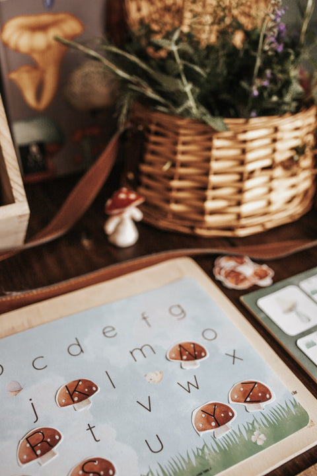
From the viewpoint of this photo, the ceramic mushroom figurine at [123, 217] is 55.3 cm away.
The straight-line distance between the ceramic mushroom figurine at [123, 217] and the letter z mushroom token at [251, 395] is 20.0 cm.
Of the surface at [146, 13] and the letter z mushroom token at [251, 395], the one sitting further away is the surface at [146, 13].
The depth of the surface at [286, 268] is 54.2 cm.
Comparing the surface at [34, 160] and the surface at [10, 262], the smaller distance from the camera belongs to the surface at [10, 262].
